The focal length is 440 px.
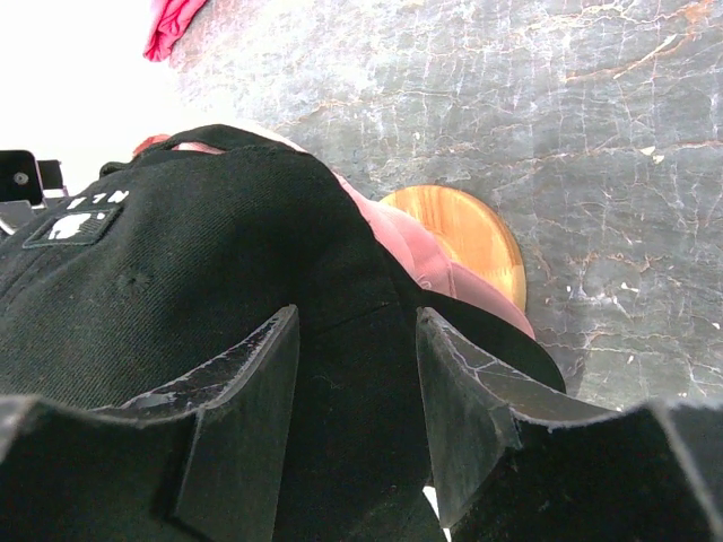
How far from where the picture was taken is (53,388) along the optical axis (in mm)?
115

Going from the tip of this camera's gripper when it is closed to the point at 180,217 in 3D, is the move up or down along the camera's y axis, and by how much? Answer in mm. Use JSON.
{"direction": "up", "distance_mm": 34}

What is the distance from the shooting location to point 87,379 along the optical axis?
0.381 feet

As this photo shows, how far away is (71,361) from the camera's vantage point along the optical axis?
0.118m

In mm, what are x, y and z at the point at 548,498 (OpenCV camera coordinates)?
(23, 27, 53)

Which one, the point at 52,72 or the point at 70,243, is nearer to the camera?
the point at 70,243

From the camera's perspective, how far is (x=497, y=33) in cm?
30.7

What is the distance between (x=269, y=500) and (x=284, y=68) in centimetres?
45.1

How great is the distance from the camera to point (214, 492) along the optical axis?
6.5cm

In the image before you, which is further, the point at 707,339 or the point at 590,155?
the point at 590,155

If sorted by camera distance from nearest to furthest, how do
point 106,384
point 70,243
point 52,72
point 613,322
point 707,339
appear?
1. point 106,384
2. point 70,243
3. point 707,339
4. point 613,322
5. point 52,72

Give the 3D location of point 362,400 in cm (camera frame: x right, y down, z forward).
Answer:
(0.0, 4.3, 14.8)

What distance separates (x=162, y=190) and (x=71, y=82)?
2.078 feet

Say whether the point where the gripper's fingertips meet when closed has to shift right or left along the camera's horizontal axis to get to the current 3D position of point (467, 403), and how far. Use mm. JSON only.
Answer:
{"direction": "right", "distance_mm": 21}

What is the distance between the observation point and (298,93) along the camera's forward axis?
44.5 centimetres

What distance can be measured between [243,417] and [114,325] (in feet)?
0.214

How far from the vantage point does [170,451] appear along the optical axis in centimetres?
4.8

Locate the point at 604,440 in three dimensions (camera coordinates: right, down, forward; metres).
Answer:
(0.023, 0.016, 0.041)

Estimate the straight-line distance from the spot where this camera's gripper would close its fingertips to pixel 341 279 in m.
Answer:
0.017

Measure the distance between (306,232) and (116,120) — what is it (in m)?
0.670

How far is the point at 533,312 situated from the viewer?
0.296 meters

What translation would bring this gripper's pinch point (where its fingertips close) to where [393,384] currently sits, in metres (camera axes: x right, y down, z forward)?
(0.013, 0.022, 0.003)

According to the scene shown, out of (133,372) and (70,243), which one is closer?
(133,372)

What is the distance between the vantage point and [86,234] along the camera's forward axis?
14.1 cm

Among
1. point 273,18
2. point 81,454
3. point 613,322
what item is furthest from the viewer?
point 273,18

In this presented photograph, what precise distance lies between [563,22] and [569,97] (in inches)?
1.93

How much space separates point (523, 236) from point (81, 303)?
0.855ft
